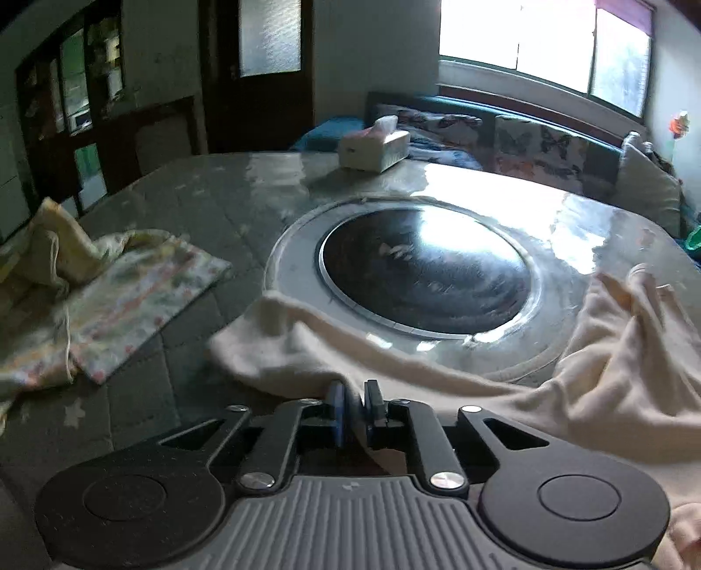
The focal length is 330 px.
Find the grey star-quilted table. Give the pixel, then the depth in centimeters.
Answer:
[184, 206], 41.7 centimeters

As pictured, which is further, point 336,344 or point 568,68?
point 568,68

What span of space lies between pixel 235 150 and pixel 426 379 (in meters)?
2.603

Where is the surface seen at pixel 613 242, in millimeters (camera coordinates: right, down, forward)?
(416, -104, 389)

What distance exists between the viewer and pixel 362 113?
180.0 cm

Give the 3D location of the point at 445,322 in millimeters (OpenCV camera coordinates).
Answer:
(74, 12, 255)

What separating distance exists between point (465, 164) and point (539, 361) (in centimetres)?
156.7

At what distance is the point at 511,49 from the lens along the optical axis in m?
1.778

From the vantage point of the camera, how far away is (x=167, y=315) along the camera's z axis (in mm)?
244

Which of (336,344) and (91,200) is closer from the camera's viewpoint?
(336,344)

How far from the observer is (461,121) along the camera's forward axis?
1.543 metres

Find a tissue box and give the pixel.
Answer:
(375, 145)

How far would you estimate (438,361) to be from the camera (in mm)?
224

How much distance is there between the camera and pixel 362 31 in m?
1.449

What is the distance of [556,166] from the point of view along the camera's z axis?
4.926 feet

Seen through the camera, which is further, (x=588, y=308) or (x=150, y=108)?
(x=150, y=108)

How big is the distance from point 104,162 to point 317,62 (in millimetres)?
2219

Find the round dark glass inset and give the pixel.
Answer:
(423, 272)

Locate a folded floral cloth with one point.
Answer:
[132,294]

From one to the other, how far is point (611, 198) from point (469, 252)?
81.14 inches

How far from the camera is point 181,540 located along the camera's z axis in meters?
0.038
